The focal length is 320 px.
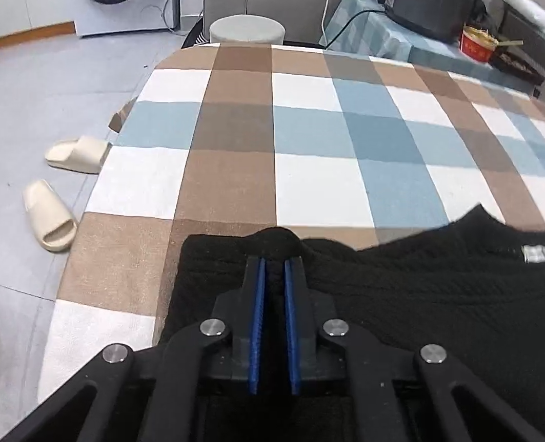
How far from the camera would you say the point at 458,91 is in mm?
379

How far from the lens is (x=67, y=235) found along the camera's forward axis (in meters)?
0.70

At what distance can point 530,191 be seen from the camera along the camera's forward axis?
27.1 cm

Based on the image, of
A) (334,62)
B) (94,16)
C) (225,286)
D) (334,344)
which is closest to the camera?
(334,344)

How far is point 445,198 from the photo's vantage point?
0.815ft

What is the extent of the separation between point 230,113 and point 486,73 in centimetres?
90.2

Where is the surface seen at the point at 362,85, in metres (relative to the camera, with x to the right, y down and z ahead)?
(0.109, -0.162, 0.345)

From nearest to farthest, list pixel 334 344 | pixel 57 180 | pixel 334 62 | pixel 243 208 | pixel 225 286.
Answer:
pixel 334 344
pixel 225 286
pixel 243 208
pixel 334 62
pixel 57 180

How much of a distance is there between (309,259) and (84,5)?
199.9 centimetres

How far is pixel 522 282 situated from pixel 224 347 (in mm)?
222

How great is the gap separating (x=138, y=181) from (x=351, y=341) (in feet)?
0.67

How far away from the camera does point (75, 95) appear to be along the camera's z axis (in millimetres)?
1106

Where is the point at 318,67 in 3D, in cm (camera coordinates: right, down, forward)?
(5.8, -18.9, 35.8)

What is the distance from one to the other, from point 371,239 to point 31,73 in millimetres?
1874

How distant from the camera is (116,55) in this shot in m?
1.32

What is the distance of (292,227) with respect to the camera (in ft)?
0.71

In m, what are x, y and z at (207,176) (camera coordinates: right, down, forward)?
(-0.049, -0.033, 0.236)

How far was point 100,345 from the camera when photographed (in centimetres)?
15.4

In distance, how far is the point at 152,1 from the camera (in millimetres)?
1318

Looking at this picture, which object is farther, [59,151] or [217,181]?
[59,151]

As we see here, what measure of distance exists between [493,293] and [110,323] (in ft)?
0.80

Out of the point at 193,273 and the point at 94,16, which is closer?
the point at 193,273

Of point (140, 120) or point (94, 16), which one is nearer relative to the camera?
point (140, 120)
